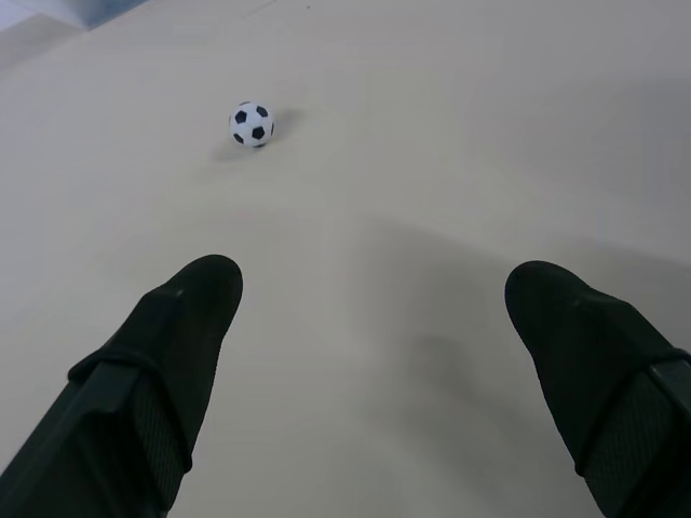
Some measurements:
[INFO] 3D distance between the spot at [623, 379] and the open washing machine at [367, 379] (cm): no open washing machine in this image
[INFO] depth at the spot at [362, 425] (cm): 11.3
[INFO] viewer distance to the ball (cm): 24.5
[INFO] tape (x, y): tape not visible
